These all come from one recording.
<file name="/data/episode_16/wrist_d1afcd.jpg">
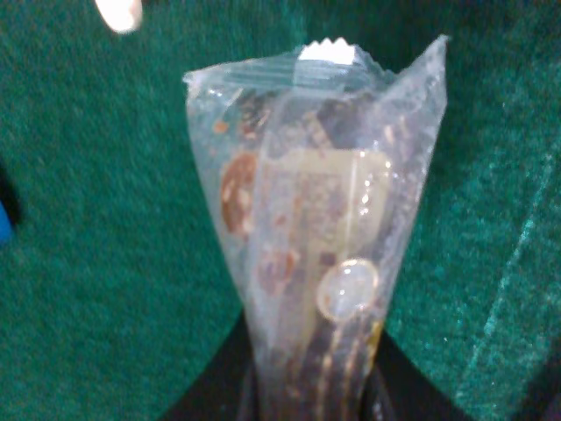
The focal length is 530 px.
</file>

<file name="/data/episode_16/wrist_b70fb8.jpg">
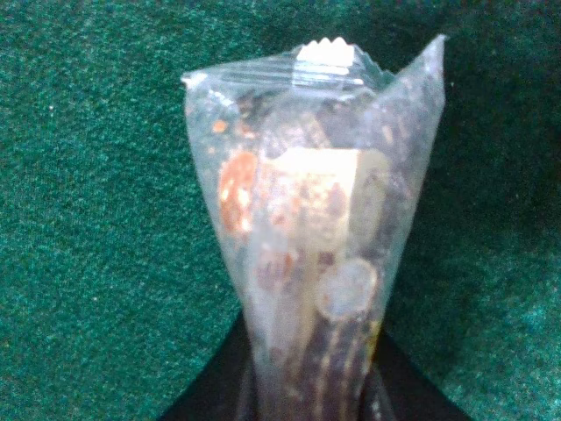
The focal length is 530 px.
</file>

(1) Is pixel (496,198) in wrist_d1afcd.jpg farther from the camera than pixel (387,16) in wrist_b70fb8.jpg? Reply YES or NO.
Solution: YES.
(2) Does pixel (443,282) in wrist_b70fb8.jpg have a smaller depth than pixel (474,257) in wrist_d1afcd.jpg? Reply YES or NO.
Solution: YES.
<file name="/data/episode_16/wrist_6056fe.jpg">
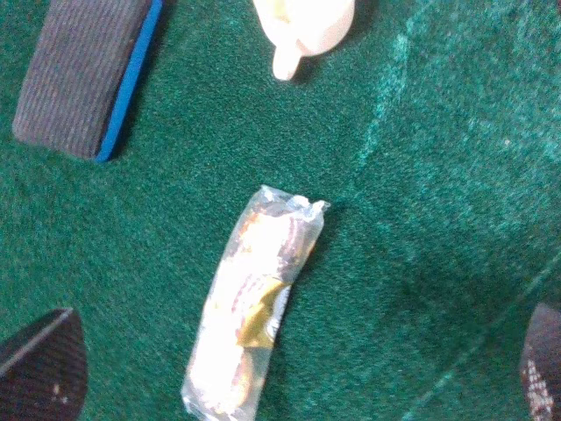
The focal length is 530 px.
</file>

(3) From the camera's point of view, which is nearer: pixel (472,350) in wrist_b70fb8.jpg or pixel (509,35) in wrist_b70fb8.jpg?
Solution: Pixel (509,35) in wrist_b70fb8.jpg.
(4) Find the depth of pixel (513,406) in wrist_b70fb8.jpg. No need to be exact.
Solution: Approx. 6 inches.
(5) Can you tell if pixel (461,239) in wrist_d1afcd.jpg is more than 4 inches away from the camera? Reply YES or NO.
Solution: YES.
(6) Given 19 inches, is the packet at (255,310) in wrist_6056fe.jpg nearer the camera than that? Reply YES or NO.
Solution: YES.
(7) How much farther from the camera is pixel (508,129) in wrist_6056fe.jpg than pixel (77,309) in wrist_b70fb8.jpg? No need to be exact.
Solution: 5 inches.
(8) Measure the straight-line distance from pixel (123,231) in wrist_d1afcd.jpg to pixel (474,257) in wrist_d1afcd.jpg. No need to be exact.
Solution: Approx. 6 inches.
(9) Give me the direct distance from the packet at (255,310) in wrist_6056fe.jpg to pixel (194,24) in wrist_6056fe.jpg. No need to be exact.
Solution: Approx. 7 inches.
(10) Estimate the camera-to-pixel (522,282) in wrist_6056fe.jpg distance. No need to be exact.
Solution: Approx. 11 inches.
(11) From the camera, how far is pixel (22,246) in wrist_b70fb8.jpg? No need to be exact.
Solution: Approx. 7 inches.
